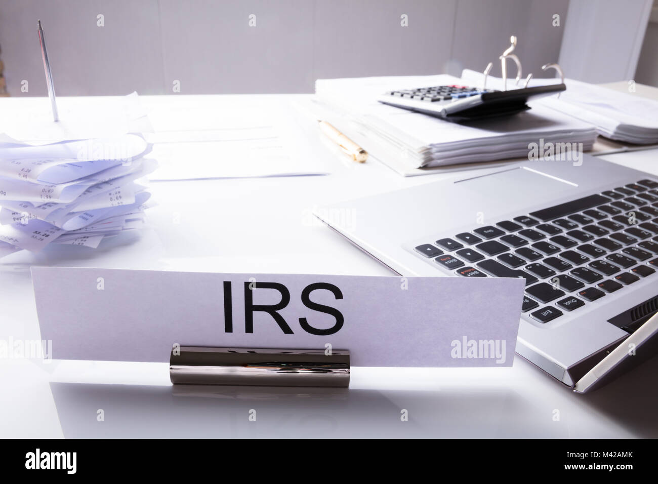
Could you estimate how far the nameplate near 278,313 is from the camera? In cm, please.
roughly 35.6cm
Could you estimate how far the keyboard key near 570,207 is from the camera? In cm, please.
roughly 48.3cm
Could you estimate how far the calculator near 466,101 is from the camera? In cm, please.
roughly 61.1cm
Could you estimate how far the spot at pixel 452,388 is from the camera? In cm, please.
roughly 35.6cm
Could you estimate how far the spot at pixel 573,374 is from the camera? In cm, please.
roughly 34.1cm
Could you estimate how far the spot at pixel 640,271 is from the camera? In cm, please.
roughly 40.5cm
